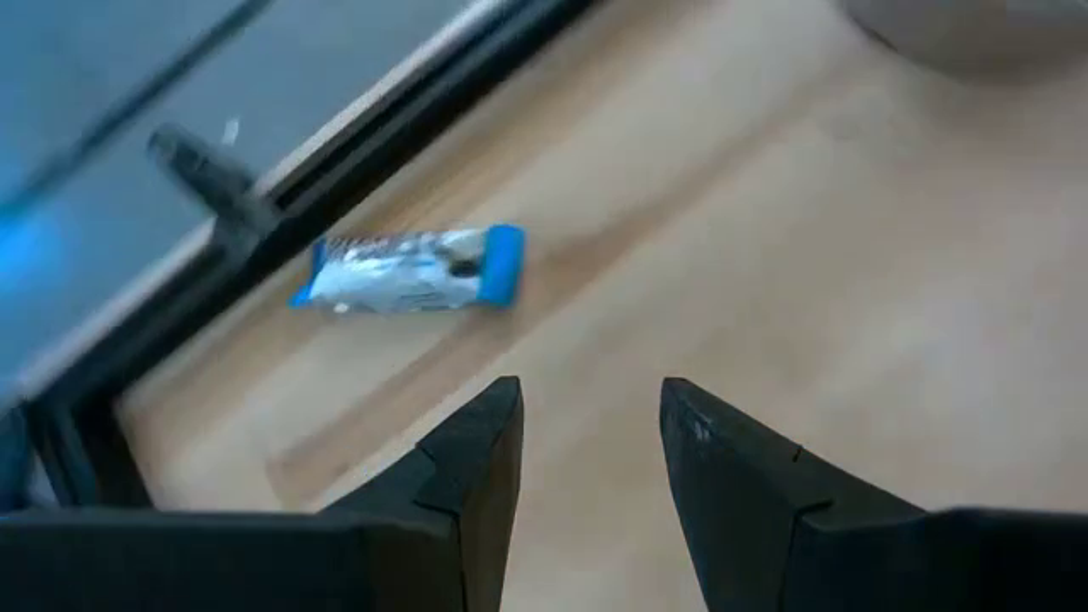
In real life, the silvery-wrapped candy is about 8.7 centimetres long.
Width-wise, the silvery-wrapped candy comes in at 3.2 centimetres.
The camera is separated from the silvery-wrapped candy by 21.8 centimetres.
